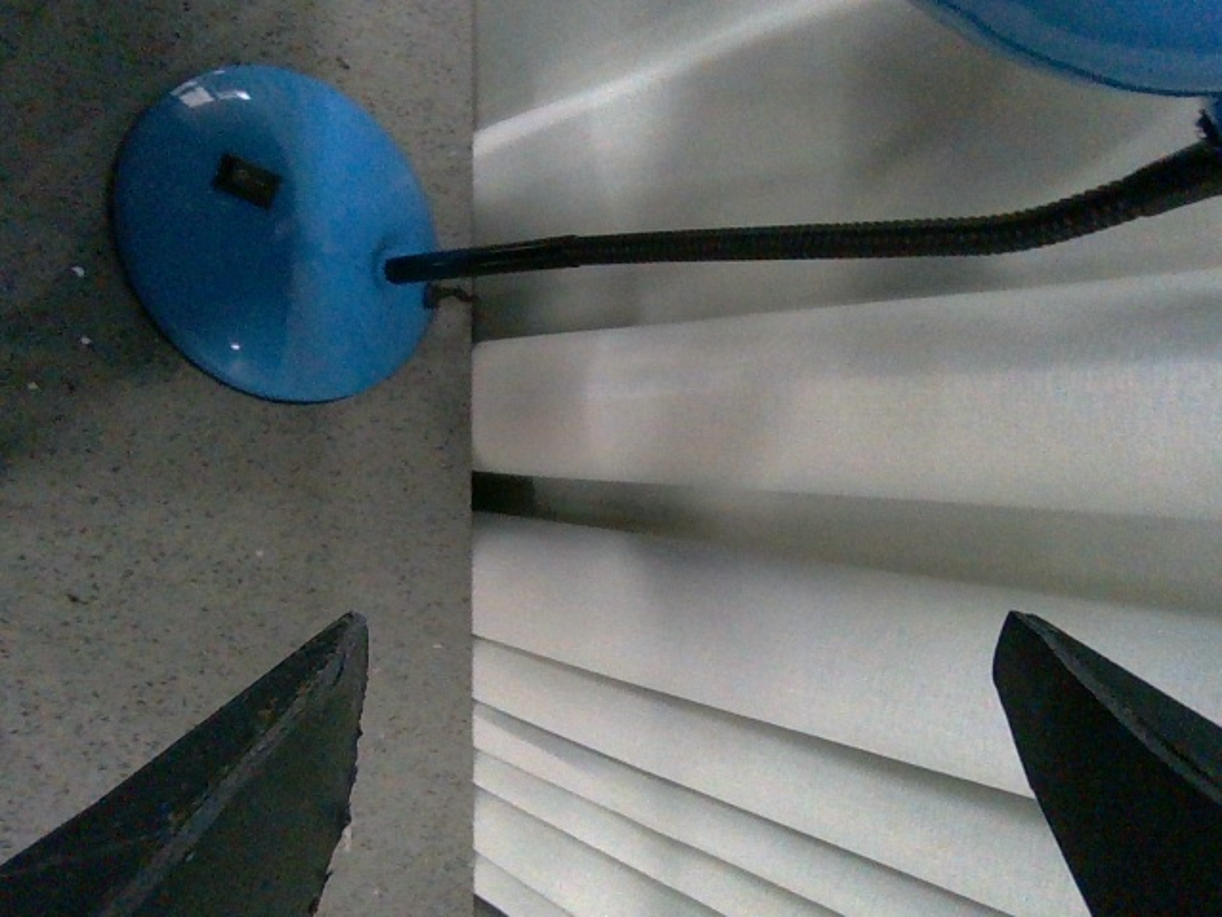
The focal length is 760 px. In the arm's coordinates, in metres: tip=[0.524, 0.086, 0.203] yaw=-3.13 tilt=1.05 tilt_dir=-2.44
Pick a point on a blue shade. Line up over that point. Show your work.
Blue shade: at (1089, 39)
Where the gripper would land: (3, 550)
Offset right in the image ~ 0.037 m
Offset up in the image ~ 0.087 m
Image right, in the arm's axes = (cos(yaw), sin(yaw)) = (cos(-3.13), sin(-3.13)) = (-1.000, -0.012)
Image up, in the arm's axes = (-sin(yaw), cos(yaw)) = (0.012, -1.000)
Move = offset right * image right + offset up * image up = 0.037 * (-1.000, -0.012) + 0.087 * (0.012, -1.000) = (-0.036, -0.087) m
New position = tip + move = (0.524, 0.086) + (-0.036, -0.087) = (0.488, -0.001) m
Length of the move = sqrt((-0.036)**2 + (-0.087)**2) = 0.094 m
Lined up already (within 0.02 m)? 0.094 >= 0.02, so no
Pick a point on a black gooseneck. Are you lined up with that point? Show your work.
Black gooseneck: at (802, 237)
Where the gripper would land: (3, 550)
Offset right in the image ~ 0.114 m
Offset up in the image ~ 0.096 m
Image right, in the arm's axes = (cos(yaw), sin(yaw)) = (cos(-3.13), sin(-3.13)) = (-1.000, -0.012)
Image up, in the arm's axes = (-sin(yaw), cos(yaw)) = (0.012, -1.000)
Move = offset right * image right + offset up * image up = 0.114 * (-1.000, -0.012) + 0.096 * (0.012, -1.000) = (-0.113, -0.097) m
New position = tip + move = (0.524, 0.086) + (-0.113, -0.097) = (0.411, -0.011) m
Length of the move = sqrt((-0.113)**2 + (-0.097)**2) = 0.149 m
Lined up (within 0.02 m)? 0.149 >= 0.02, so no
